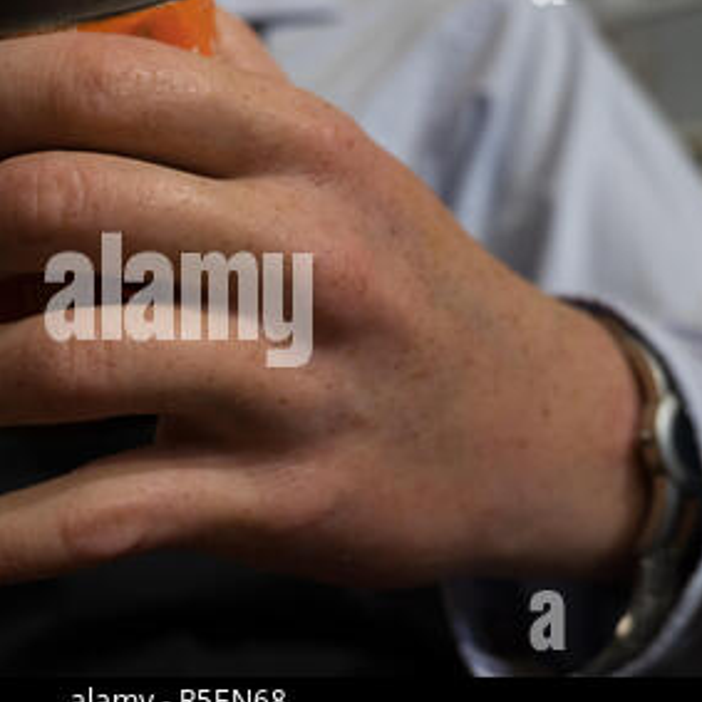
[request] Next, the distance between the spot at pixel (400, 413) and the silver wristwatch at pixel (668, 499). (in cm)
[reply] Around 8.4 centimeters.
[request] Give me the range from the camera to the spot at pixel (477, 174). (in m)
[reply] I'd estimate 0.474 meters.
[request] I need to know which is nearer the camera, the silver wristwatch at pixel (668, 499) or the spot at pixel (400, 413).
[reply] The spot at pixel (400, 413), it seems.
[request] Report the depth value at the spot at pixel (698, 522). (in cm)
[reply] Around 34.0 centimeters.
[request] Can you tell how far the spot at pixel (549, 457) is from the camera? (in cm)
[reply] It's about 31.9 centimeters away.
